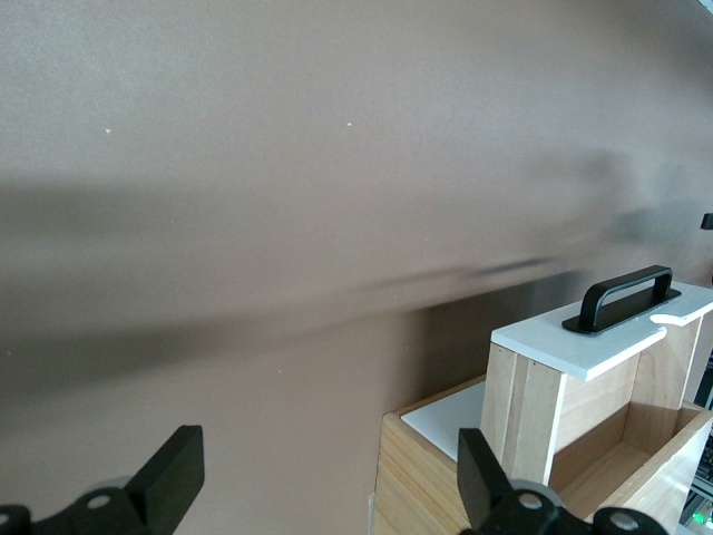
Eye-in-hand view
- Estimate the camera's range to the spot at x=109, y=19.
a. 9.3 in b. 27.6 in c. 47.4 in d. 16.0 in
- a.
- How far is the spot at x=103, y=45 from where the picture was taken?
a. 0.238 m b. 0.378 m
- a.
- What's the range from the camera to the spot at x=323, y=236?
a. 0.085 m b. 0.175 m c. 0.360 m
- c.
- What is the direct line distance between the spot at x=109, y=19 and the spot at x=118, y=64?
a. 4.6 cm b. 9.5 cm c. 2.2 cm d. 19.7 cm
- c.
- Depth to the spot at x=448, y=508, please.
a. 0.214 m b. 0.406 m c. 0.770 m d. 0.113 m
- b.
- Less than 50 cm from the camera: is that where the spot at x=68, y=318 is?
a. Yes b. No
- a.
